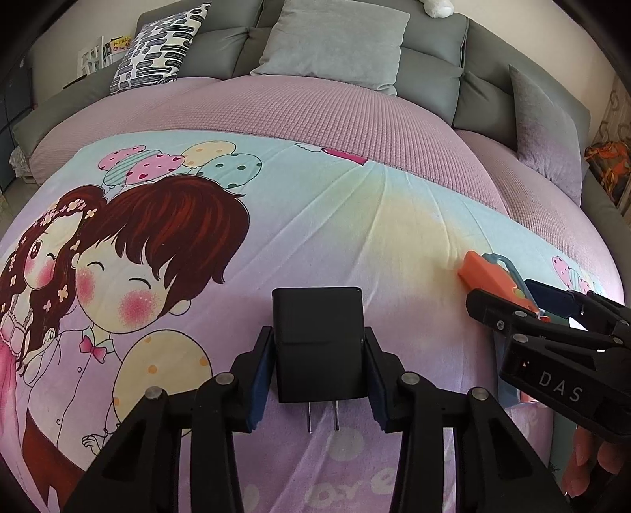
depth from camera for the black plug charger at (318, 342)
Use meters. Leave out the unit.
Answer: 0.098
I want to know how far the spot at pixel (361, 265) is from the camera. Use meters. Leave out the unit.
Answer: 0.154
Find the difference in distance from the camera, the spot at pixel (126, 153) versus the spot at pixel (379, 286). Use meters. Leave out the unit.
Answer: 0.057
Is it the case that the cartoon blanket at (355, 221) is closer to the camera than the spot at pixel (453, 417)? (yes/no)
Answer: No
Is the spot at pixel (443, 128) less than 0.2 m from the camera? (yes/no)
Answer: No
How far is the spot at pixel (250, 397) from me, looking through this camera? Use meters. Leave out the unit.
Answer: 0.070
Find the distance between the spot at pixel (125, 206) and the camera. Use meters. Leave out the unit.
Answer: 0.152
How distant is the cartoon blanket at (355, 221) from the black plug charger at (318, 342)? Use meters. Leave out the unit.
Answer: 0.106
